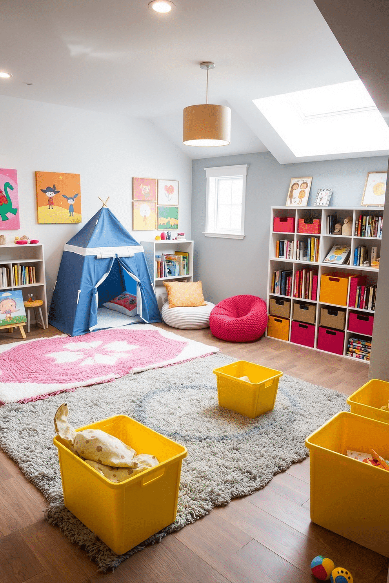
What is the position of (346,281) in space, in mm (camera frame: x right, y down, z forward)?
(1414, -97, 4031)

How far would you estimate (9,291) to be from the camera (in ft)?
14.6

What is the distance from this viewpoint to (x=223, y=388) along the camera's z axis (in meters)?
2.91

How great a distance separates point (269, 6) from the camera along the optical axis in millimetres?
2295

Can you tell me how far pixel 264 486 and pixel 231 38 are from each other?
2.64m

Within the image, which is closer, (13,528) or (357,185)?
(13,528)

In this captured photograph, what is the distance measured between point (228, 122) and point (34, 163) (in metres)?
2.39

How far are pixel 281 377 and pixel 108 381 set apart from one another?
1.40 m

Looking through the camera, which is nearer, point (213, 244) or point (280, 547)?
point (280, 547)

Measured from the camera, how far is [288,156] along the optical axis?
4.55 m

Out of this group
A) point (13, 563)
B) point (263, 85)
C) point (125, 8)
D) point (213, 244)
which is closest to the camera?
point (13, 563)

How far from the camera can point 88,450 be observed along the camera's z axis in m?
1.77

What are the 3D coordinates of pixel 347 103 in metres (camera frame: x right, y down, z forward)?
(1.39, -1.71, 3.94)

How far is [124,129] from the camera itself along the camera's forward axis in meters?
5.23

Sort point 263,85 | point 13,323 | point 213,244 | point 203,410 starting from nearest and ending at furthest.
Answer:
point 203,410
point 263,85
point 13,323
point 213,244

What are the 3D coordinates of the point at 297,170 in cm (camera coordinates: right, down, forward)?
(111, -130, 465)

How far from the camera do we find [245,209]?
207 inches

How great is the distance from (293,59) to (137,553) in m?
3.11

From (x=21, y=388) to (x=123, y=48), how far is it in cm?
250

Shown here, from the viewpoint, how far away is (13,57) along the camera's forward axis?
321cm

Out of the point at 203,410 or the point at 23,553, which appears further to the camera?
the point at 203,410

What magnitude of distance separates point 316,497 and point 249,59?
9.29 ft

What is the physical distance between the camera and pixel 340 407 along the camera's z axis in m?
3.01
